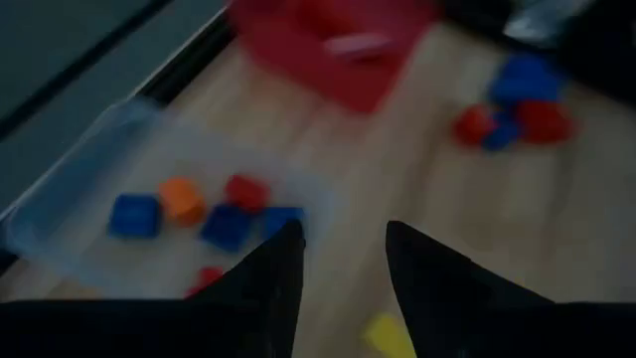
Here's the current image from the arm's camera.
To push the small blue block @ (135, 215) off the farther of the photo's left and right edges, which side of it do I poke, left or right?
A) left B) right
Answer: A
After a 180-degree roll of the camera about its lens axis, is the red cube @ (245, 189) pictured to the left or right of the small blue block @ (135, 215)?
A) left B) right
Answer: A
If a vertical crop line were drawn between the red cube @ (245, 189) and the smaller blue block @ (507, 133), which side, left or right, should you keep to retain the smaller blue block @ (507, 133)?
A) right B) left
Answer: A
